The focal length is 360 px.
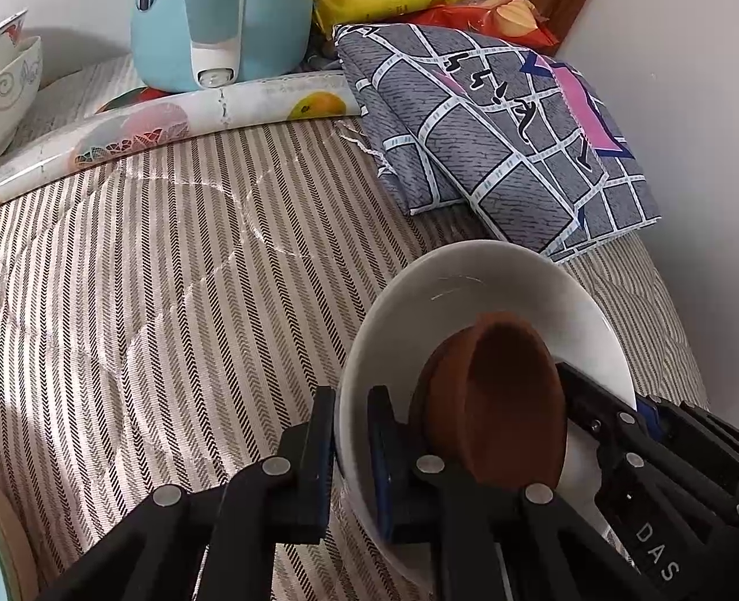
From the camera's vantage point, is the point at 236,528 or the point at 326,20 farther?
the point at 326,20

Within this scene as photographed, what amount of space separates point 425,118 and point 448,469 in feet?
0.522

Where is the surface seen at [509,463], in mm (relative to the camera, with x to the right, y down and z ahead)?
(53, 60, 115)

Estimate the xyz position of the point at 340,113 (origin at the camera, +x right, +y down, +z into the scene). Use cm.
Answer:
(-1.8, -12.6, 21.5)

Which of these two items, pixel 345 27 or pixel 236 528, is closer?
pixel 236 528

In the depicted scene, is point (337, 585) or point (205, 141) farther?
point (205, 141)

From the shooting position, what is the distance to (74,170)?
0.151 meters

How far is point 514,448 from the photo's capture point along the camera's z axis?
0.389 ft

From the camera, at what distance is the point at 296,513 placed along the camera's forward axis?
0.063 metres

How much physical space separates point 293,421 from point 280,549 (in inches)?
2.16

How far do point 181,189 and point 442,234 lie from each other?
15.2 centimetres

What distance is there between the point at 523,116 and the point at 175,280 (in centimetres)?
24.6

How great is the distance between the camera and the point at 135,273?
5.70 inches

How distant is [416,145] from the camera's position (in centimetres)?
18.0

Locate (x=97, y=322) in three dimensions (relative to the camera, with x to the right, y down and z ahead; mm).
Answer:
(-126, 10, 129)

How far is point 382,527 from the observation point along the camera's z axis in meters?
0.066

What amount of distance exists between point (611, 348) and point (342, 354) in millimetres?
118

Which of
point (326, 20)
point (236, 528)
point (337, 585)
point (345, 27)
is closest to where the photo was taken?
point (236, 528)

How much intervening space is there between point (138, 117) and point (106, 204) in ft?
0.182

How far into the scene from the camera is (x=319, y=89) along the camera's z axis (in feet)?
0.644

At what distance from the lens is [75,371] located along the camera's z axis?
0.382 feet

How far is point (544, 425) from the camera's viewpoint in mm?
122

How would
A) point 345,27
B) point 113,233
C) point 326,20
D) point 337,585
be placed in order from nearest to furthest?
point 337,585
point 113,233
point 345,27
point 326,20
